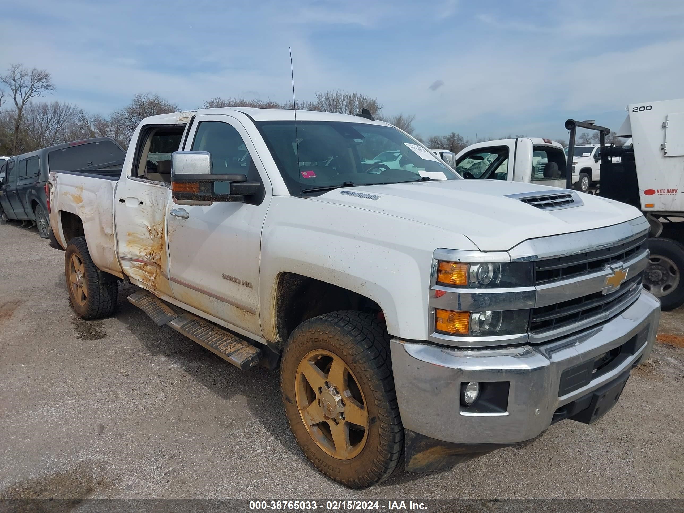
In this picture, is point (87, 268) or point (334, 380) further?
point (87, 268)

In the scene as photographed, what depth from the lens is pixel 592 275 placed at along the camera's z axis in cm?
233

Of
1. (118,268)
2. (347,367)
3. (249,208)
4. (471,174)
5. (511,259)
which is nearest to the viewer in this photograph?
(511,259)

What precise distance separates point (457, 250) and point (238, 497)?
5.60 ft

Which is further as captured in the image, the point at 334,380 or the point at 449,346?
the point at 334,380

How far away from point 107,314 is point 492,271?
4641 mm

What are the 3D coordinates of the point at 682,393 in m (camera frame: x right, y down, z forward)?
(2.50, 1.01, 3.70)

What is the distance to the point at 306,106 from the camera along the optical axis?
5844 mm

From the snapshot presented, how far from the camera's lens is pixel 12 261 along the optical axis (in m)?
9.02

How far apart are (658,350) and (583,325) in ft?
9.08

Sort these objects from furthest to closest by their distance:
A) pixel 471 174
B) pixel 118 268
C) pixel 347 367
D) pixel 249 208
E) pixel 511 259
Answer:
pixel 471 174, pixel 118 268, pixel 249 208, pixel 347 367, pixel 511 259

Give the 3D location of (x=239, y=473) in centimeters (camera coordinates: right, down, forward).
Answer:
(-57, 121, 281)

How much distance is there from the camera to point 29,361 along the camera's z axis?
4438 mm

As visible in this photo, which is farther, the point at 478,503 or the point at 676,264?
the point at 676,264

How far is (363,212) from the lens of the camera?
249 centimetres

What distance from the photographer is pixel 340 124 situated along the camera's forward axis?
373 centimetres

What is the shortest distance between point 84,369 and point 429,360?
3357 millimetres

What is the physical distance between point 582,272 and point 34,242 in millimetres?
12018

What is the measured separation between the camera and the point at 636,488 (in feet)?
8.67

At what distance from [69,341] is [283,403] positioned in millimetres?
2974

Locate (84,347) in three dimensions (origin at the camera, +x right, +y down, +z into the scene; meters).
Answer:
(-2.42, 0.86, 4.73)

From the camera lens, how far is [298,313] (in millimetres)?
3086

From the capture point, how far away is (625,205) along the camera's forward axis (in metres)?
3.04
